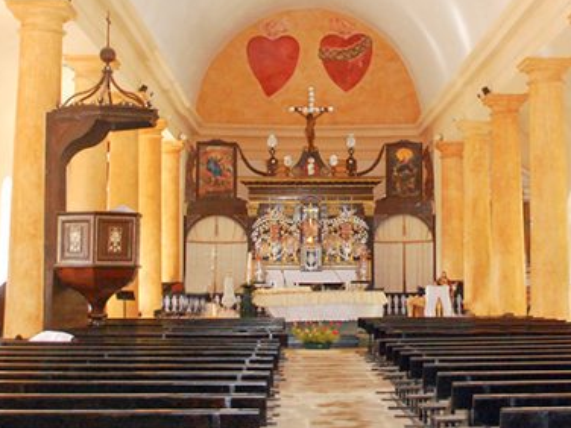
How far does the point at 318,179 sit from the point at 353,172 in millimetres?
1494

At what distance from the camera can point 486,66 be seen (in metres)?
20.2

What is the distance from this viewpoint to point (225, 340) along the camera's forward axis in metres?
10.4

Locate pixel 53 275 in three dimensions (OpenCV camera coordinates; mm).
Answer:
(-2744, 726, 11230)

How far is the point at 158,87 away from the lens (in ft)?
73.4

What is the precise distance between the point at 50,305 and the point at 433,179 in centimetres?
1976

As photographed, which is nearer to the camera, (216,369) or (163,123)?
(216,369)

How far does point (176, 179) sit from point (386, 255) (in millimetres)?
6988

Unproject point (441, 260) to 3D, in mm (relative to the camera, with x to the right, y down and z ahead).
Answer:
(4790, 1422, 28899)

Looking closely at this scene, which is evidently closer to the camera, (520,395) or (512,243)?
(520,395)

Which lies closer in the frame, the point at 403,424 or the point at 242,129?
the point at 403,424

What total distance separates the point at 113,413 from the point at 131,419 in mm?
94

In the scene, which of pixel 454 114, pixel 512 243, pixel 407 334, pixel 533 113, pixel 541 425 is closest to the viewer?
pixel 541 425

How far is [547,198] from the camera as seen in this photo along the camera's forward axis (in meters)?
16.1

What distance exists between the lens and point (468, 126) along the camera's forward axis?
75.7 feet

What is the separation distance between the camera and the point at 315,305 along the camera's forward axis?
66.4 ft

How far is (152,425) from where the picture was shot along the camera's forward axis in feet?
15.4

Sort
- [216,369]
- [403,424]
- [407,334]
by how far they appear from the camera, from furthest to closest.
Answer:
1. [407,334]
2. [403,424]
3. [216,369]

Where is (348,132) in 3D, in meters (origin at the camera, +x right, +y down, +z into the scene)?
(2.12, -2.73, 31.46)

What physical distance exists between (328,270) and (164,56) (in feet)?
29.2

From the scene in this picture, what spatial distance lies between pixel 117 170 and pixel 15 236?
6907mm

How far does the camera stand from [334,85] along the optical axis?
31.5 meters

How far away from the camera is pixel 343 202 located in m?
29.1
